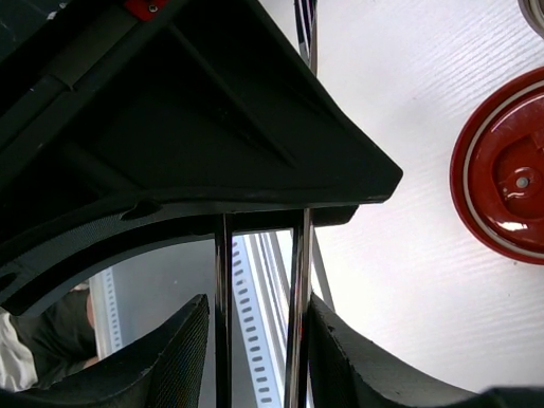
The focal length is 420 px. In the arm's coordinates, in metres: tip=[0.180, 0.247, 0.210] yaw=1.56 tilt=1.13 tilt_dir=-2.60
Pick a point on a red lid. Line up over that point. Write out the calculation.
Red lid: at (533, 164)
Where the gripper would land: (470, 278)
Error right in the picture: about 0.040 m
Error up in the picture: about 0.073 m
Picture right, in the arm's axes = (cos(yaw), sin(yaw)) = (cos(1.56), sin(1.56)) = (0.011, 1.000)
Picture up, in the arm's axes = (-sin(yaw), cos(yaw)) = (-1.000, 0.011)
Move = error right * picture right + error up * picture up = 0.040 * (0.011, 1.000) + 0.073 * (-1.000, 0.011) = (-0.073, 0.041) m
Target = tip + move = (0.180, 0.247) + (-0.073, 0.041) = (0.107, 0.288) m
Length of the move = sqrt((-0.073)^2 + 0.041^2) = 0.084 m
Lined up before moving (within 0.02 m)? 0.084 >= 0.02, so no
